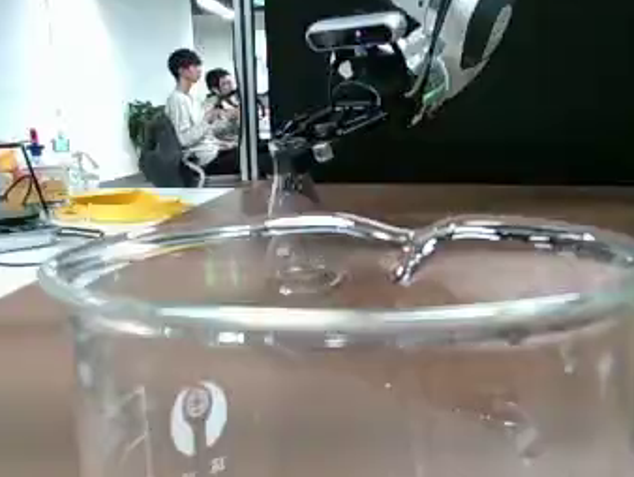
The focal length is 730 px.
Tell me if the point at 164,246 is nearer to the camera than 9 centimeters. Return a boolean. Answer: false
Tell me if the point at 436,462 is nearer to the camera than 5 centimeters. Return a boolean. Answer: false
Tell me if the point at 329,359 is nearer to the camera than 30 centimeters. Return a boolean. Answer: true
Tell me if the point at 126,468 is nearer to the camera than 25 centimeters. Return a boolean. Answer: true
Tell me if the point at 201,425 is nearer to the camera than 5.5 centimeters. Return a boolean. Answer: false
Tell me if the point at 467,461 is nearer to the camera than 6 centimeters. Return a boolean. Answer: false
